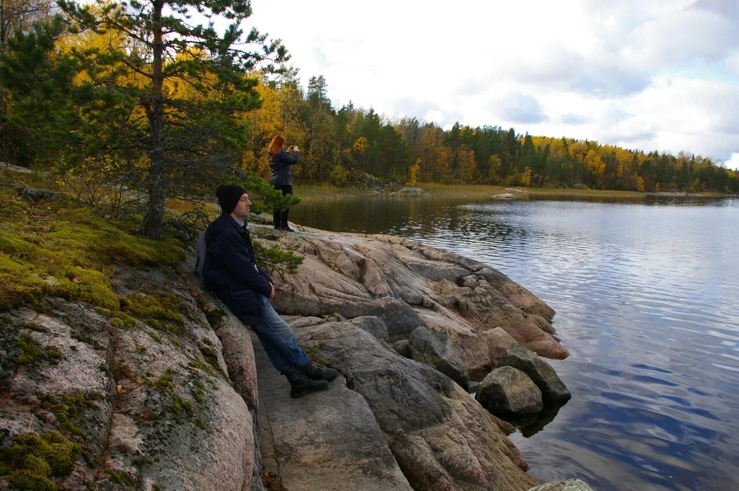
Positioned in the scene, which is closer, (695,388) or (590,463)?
(590,463)

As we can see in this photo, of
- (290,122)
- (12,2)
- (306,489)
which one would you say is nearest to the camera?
(306,489)

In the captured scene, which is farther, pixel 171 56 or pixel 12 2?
pixel 12 2

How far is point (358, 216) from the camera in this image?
43.0m

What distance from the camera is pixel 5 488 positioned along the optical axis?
234 centimetres

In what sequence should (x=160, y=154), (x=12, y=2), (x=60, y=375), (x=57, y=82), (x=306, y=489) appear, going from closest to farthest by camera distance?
(x=60, y=375) → (x=306, y=489) → (x=57, y=82) → (x=160, y=154) → (x=12, y=2)

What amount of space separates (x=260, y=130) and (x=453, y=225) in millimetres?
23127

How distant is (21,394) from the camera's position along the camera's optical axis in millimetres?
2920

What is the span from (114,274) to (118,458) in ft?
10.3

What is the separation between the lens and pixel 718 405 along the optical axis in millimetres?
10344

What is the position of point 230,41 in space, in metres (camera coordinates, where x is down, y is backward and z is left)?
(-3.36, -7.66, 2.30)

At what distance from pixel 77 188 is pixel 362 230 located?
24315 millimetres

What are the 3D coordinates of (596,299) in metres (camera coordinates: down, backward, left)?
(2.15, -18.41, -8.99)

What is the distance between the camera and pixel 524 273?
22.7 m

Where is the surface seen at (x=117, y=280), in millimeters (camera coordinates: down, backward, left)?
(415, -5480, 2970)

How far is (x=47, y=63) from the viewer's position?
19.5 feet

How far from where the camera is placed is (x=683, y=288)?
2005cm

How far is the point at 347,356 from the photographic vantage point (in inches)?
283

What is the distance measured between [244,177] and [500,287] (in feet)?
41.3

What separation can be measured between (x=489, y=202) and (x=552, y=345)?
63177 mm

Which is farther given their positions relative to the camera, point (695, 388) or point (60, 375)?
point (695, 388)

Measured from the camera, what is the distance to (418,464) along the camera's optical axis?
592 centimetres

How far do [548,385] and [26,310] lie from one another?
986 cm
